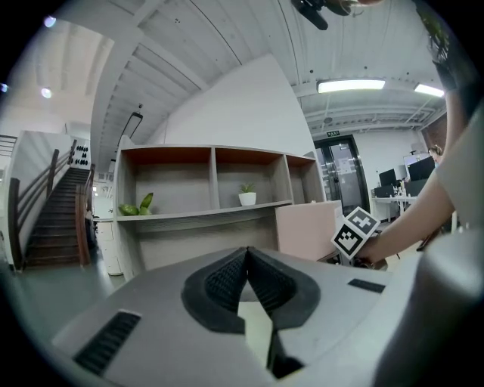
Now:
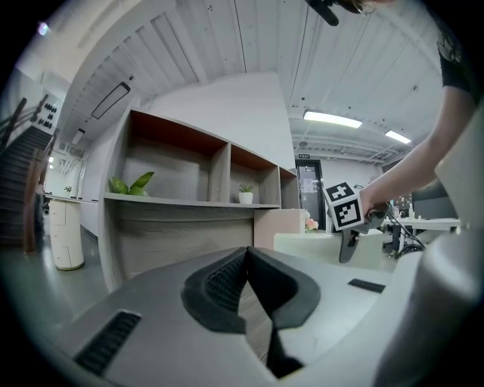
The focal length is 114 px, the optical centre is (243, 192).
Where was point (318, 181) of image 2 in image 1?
[354, 158]
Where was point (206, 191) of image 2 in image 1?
[209, 198]
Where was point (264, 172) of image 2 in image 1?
[272, 165]
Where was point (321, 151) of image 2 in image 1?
[351, 124]
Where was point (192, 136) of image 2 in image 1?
[178, 152]
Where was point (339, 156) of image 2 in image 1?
[372, 125]
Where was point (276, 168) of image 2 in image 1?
[282, 158]
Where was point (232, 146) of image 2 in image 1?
[218, 149]
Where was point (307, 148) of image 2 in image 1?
[335, 124]
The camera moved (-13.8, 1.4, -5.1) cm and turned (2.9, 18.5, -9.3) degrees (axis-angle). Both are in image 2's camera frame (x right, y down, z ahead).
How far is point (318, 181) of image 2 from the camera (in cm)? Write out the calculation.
Same point in image 1: (354, 158)
Lens distortion: too large to triangulate
Depth ≈ 333.6 cm
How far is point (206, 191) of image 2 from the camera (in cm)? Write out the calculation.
Same point in image 1: (209, 198)
Lens distortion: small
With the camera's turn undone = (209, 198) rotated by (-2.9, -18.5, 9.3) degrees = (162, 195)
Parallax in x = 162 - 206 = -44 px
Pixels from centre = 162 - 243 = -81 px
Depth = (focal length · move right - pixels from centre · move ahead) / parallax = (114 · (-13.8) - (-81) · (-5.1)) / (-44) = (-1573.2 - 413.1) / (-44) = -1986.3 / (-44) = 45.1 cm
